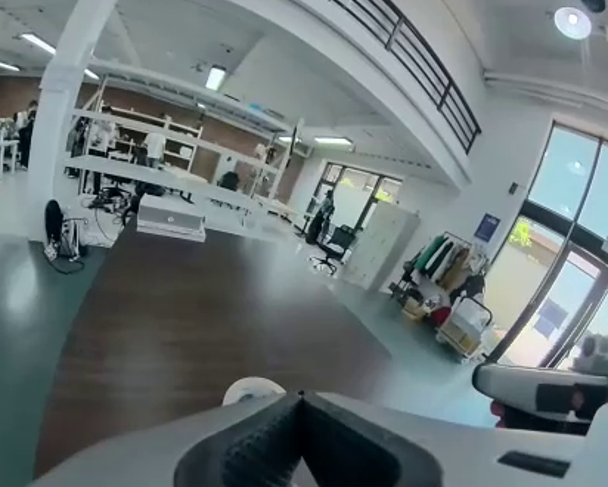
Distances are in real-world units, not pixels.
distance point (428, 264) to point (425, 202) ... 1.58 metres
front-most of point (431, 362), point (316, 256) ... point (431, 362)
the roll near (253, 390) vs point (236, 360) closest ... the roll near (253, 390)
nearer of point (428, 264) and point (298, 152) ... point (428, 264)
